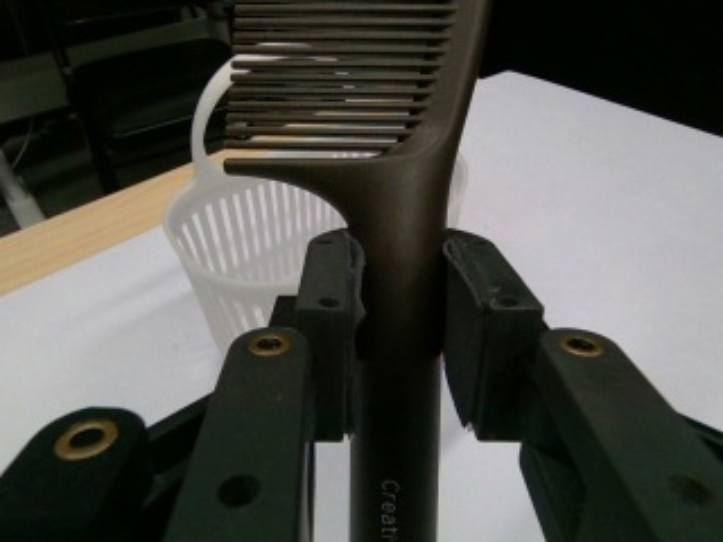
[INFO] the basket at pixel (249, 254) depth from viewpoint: 26cm
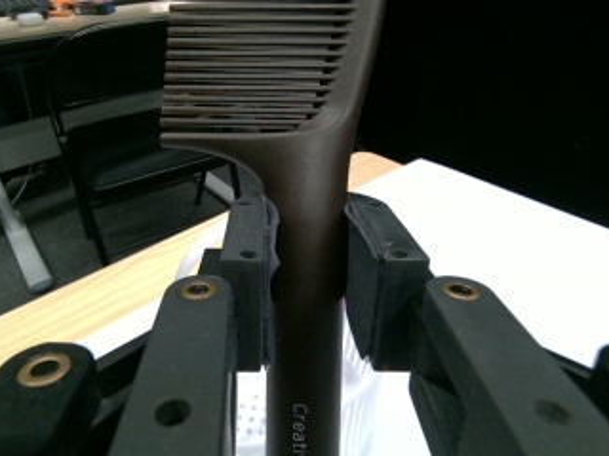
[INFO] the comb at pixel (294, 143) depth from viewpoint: 9cm
